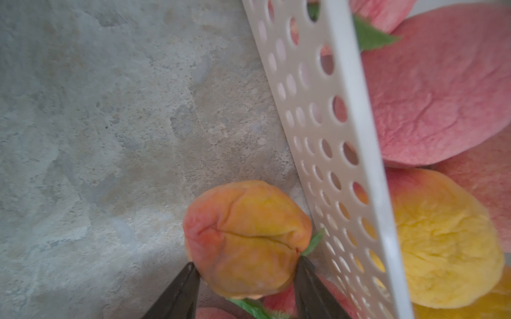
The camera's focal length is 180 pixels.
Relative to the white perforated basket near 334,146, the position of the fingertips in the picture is lower.
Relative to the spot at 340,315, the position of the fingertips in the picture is higher.
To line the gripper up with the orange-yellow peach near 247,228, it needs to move 0.1 centimeters left.
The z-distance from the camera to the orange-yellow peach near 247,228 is 8.4 centimeters.
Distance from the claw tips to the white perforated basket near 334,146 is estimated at 7.1 centimeters.
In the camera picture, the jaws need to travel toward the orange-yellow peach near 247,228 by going up.
